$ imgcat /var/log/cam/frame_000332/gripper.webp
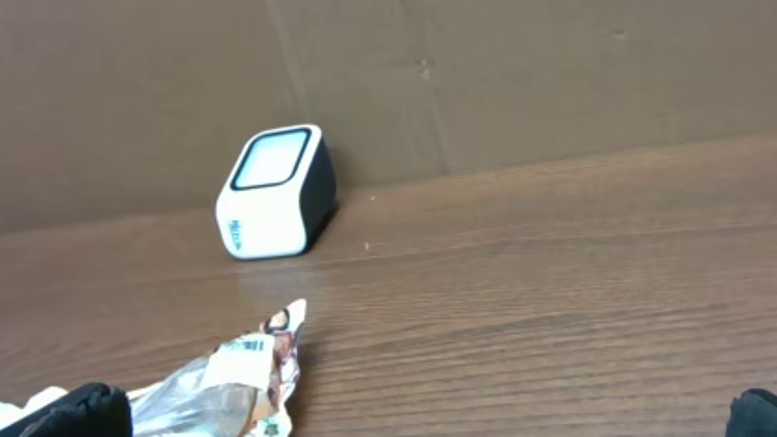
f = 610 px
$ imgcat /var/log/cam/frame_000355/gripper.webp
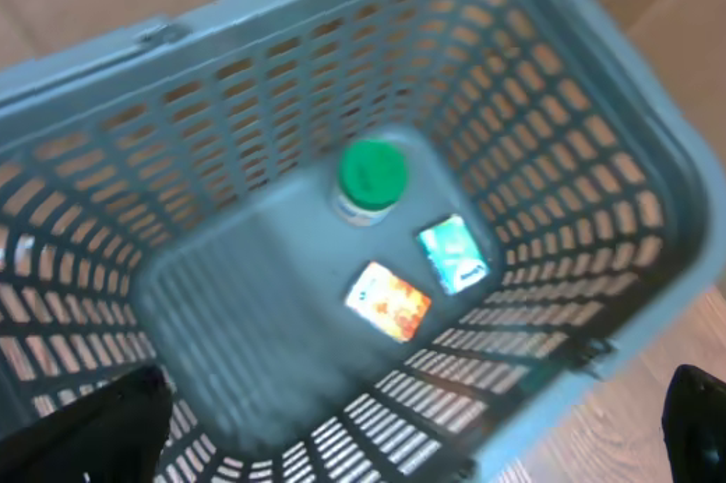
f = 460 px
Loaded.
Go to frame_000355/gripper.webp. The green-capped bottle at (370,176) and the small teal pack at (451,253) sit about 13 cm from each other.
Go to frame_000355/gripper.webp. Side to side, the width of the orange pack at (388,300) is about 8 cm.
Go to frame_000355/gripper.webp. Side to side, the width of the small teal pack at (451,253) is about 5 cm.
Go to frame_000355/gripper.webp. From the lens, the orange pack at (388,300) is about 46 cm away.
